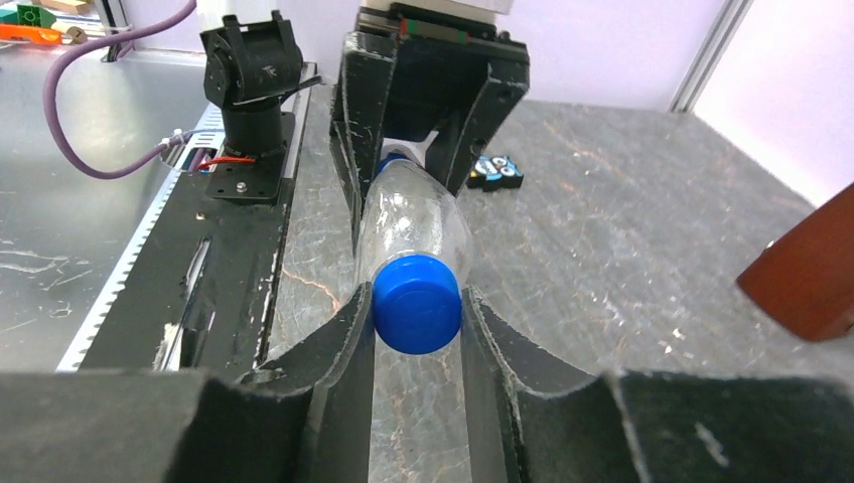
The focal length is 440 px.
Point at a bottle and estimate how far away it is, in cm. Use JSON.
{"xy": [416, 244], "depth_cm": 15.5}
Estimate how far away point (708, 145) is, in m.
0.710
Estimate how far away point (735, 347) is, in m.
0.384
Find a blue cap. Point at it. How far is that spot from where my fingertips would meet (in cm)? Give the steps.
Where the fingertips would meet: pixel (420, 292), depth: about 15.0 cm
Blue cap: pixel (416, 289), depth: about 13.2 cm
Forward = object depth - fingertip depth = 13.2 - 15.0 = -1.8 cm
Right of the fingertips: about -0.1 cm
Down from the fingertips: about -0.3 cm
Total distance = sqrt(forward^2 + right^2 + down^2) = sqrt((-1.8)^2 + (-0.1)^2 + (-0.3)^2) = 1.8 cm
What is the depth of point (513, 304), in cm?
38.9
